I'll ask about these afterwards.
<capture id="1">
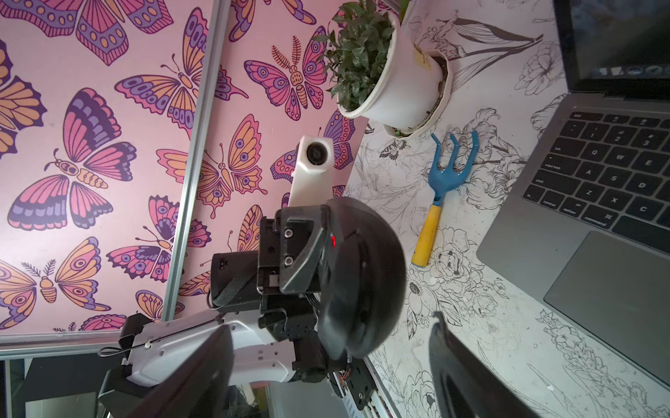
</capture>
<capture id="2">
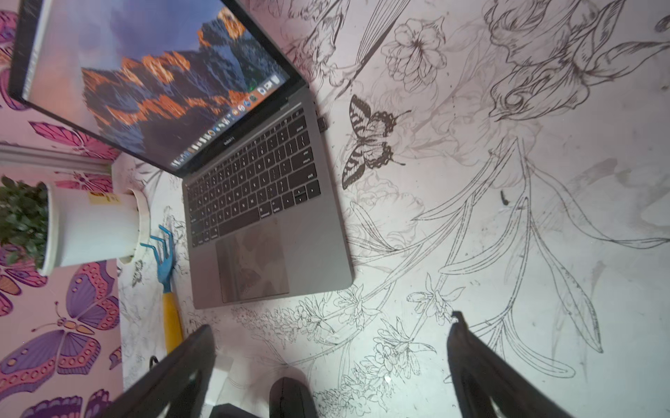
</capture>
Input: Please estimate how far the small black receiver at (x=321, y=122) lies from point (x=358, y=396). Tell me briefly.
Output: Somewhere around 10.5 inches.
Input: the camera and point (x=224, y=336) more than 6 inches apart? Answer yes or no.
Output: Yes
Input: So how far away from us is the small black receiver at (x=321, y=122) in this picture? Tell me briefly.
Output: The small black receiver at (x=321, y=122) sits about 10.4 inches away.
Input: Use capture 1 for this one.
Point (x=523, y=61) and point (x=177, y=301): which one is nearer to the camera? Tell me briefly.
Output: Closer: point (x=523, y=61)
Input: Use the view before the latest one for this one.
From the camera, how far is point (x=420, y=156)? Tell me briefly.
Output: The depth is 18.0 inches.
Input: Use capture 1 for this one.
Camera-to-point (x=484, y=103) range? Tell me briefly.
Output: Roughly 14.3 inches.
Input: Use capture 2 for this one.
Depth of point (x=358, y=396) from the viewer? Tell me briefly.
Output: It's 9.0 inches away.
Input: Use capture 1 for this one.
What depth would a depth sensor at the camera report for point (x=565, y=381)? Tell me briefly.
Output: Its depth is about 9.6 inches.
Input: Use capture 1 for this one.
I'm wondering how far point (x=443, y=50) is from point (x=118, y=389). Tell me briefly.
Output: My estimate is 27.7 inches.
